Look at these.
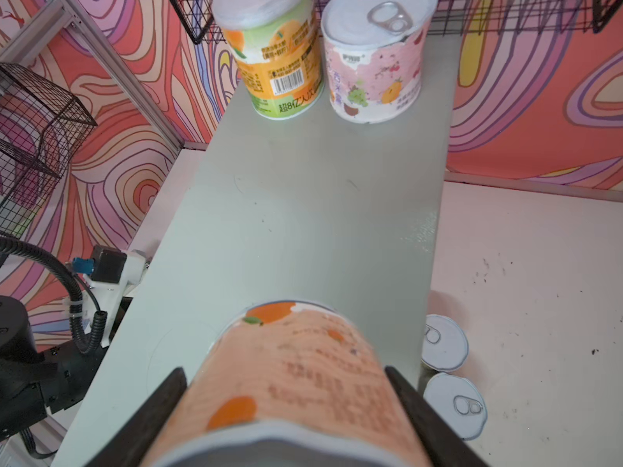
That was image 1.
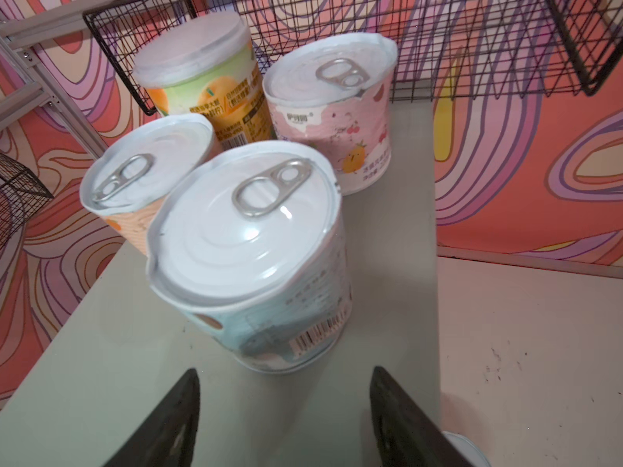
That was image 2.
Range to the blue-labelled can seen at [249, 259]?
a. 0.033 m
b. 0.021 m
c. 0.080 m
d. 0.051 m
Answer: c
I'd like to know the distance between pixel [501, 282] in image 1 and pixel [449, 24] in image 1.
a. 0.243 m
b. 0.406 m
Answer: b
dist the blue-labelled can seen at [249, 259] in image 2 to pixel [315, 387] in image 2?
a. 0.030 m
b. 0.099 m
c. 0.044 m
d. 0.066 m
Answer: d
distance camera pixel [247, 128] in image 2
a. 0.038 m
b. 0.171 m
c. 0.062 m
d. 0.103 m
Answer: b
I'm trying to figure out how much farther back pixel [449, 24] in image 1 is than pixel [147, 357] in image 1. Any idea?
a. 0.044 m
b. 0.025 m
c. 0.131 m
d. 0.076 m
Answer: d
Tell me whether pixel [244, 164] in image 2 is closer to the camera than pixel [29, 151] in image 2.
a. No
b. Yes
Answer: b
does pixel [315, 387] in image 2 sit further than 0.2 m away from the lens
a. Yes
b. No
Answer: b
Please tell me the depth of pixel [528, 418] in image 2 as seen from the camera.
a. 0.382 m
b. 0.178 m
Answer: a
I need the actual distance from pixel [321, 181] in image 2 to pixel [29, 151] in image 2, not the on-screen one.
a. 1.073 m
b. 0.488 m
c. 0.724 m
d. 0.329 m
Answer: c
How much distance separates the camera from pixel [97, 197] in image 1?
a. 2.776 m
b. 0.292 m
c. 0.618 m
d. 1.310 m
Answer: c
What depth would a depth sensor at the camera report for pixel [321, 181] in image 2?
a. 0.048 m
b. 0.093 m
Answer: b
